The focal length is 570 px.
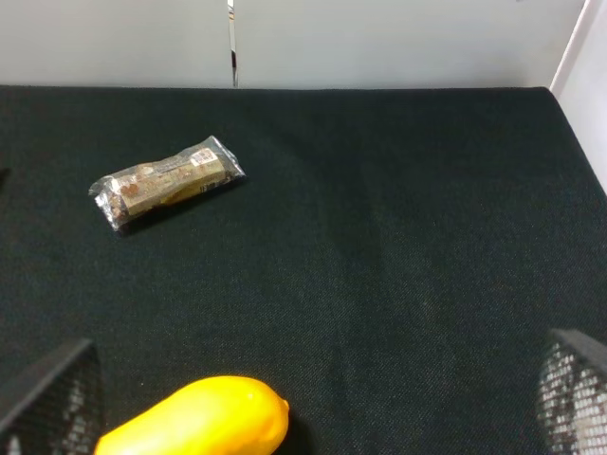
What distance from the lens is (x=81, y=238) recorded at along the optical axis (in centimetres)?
50.2

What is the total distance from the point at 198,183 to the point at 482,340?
0.282 m

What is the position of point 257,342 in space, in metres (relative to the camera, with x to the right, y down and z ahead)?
(-0.034, 0.085, 0.437)

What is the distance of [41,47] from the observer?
25.59 inches

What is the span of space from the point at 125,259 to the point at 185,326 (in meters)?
0.089

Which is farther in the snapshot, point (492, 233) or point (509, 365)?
point (492, 233)

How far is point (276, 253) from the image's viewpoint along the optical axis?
0.498m

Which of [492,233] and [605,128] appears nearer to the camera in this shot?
[492,233]

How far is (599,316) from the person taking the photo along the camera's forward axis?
18.27 inches

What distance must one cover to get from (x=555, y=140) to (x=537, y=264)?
18.7cm

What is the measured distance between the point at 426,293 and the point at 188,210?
0.226 m

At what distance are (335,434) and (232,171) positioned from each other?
0.872 ft

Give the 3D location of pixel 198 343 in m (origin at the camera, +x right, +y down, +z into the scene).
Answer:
(-0.078, 0.085, 0.435)

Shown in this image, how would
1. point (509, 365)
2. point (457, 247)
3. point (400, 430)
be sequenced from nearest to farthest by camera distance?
point (400, 430) → point (509, 365) → point (457, 247)

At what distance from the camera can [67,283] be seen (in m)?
0.468

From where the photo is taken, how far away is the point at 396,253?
0.502m

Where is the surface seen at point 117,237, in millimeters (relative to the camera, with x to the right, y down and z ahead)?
(-162, 5, 504)

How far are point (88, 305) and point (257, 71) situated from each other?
36.1cm

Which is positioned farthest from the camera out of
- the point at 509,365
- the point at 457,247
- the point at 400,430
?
the point at 457,247

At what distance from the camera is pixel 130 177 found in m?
0.506

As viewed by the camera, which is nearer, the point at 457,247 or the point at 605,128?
the point at 457,247

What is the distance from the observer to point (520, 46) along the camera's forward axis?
0.686 meters

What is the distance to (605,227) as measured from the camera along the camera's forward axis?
0.532m
